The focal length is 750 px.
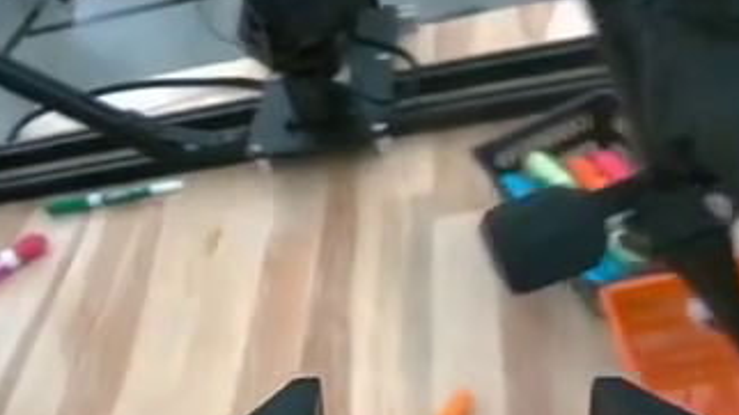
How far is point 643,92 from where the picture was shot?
0.259 m

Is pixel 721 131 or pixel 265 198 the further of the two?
pixel 265 198

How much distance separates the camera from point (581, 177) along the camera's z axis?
52.1cm

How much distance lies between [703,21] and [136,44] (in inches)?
112.33

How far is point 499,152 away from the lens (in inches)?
20.71

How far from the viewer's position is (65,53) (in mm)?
2967

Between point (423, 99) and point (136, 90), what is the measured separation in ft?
1.074

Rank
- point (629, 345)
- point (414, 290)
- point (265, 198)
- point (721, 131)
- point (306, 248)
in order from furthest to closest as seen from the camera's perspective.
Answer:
point (265, 198)
point (306, 248)
point (414, 290)
point (629, 345)
point (721, 131)

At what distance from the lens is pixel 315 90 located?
621 millimetres

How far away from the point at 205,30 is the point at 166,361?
245.2 cm

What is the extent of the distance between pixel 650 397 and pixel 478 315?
39.1 centimetres

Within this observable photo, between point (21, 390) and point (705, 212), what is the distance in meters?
0.477

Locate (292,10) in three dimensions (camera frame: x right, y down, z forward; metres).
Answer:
(-0.056, -0.143, 0.558)

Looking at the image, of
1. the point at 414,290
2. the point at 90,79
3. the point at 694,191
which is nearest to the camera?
the point at 694,191

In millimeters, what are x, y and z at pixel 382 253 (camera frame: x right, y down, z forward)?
(10, 34, 544)

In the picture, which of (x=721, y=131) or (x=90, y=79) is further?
(x=90, y=79)

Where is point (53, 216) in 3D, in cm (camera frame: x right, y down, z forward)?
(-28.7, 0.9, 68.3)

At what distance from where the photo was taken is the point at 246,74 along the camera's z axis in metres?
0.776

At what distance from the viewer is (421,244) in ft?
1.773

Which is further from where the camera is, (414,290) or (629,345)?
(414,290)

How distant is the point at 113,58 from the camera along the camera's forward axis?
2.833m

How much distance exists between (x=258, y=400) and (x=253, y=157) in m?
0.236

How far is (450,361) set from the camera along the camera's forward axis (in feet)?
1.504
